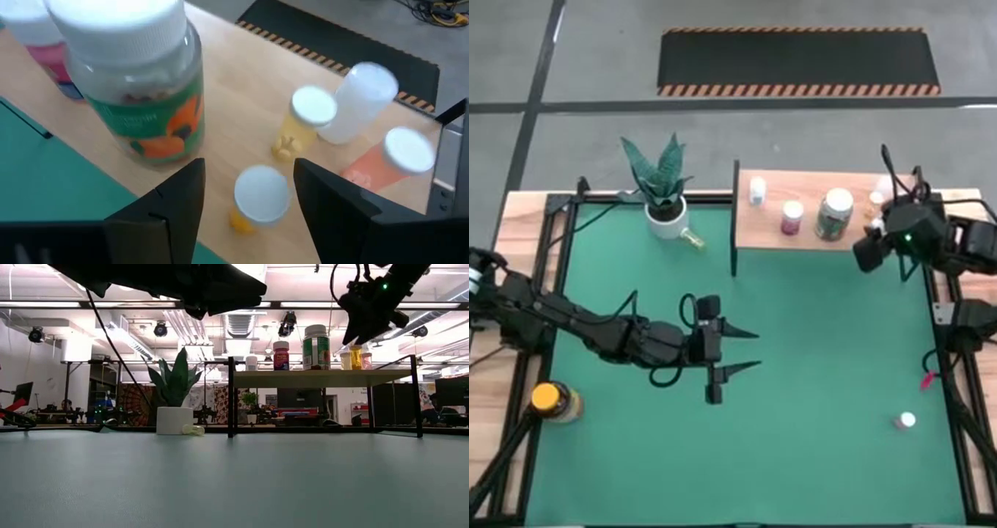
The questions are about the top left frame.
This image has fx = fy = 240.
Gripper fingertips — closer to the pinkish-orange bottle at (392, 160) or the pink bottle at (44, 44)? The pinkish-orange bottle
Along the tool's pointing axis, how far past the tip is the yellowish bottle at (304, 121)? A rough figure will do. 3cm
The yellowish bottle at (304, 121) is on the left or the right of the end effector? Right
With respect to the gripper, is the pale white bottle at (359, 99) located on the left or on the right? Right
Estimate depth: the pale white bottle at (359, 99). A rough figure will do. 16cm
